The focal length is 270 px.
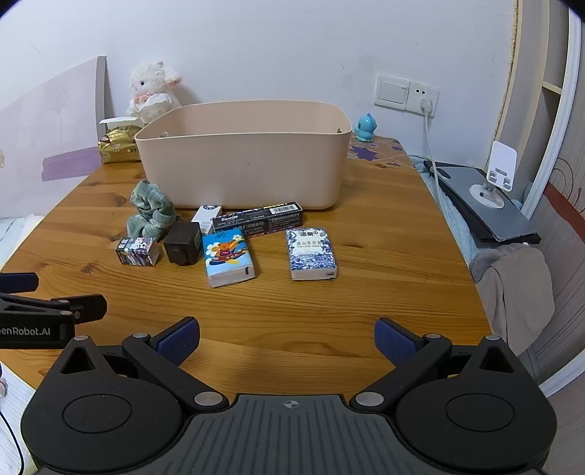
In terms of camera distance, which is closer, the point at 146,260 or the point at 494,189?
the point at 146,260

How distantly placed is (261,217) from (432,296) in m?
0.22

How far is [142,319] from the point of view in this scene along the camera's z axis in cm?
24.2

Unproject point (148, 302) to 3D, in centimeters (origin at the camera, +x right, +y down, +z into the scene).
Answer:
(-15.4, 4.9, 25.9)

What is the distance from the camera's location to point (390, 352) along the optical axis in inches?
4.44

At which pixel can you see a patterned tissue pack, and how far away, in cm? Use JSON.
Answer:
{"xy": [310, 253], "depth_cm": 28.8}

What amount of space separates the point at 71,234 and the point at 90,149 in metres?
0.50

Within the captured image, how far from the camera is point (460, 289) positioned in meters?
0.28

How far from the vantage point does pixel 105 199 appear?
16.16 inches

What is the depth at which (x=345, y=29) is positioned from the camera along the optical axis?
487 mm

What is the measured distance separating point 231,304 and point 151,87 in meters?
0.61

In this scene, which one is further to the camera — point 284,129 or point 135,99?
point 135,99

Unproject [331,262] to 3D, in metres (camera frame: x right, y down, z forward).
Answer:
(0.039, 0.006, 0.281)

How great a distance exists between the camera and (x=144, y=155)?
30.5 centimetres

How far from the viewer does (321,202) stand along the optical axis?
366 mm

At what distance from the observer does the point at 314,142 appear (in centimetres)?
29.6

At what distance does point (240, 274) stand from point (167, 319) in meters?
0.09

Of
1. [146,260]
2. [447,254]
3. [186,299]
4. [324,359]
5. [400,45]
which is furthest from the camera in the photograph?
[400,45]
